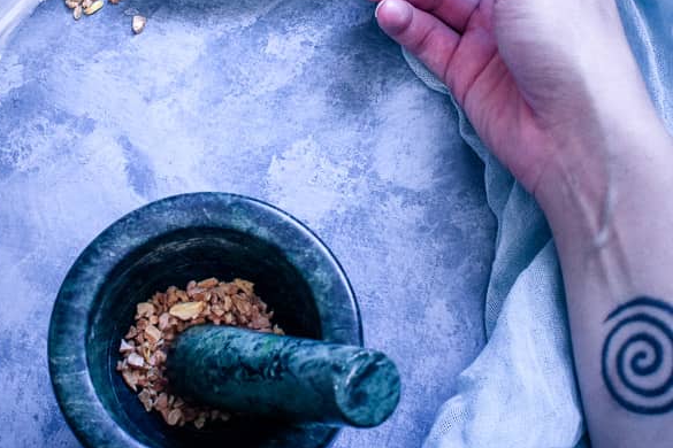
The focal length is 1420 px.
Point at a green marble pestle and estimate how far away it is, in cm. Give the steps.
Pixel: (282, 377)
Opposite edges: (167, 361), (399, 393)
Apparent span = sqrt((399 - 167)^2 + (393 - 361)^2) = 234 px
True span: about 7.5 cm
Distance from the camera = focal length * true span / apparent span = 1420 * 7.5 / 234 = 45.5 cm
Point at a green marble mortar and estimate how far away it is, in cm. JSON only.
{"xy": [180, 261], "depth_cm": 53.6}
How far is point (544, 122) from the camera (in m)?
0.569
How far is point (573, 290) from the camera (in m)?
0.556
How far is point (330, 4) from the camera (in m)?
0.606
